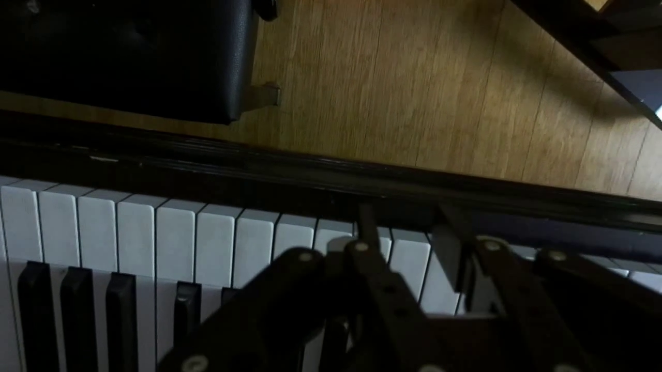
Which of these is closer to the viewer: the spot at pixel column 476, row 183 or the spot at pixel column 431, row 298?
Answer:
spot at pixel column 431, row 298
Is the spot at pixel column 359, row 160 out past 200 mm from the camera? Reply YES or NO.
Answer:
YES
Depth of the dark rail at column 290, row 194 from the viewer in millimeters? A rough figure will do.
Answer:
237
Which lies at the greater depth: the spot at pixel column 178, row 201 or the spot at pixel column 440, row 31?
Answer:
spot at pixel column 440, row 31
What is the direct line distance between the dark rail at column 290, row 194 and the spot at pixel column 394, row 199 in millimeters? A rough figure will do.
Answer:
65
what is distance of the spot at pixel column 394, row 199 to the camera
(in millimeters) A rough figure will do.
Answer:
236
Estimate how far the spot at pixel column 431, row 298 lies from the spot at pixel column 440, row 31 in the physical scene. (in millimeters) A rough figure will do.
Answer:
792
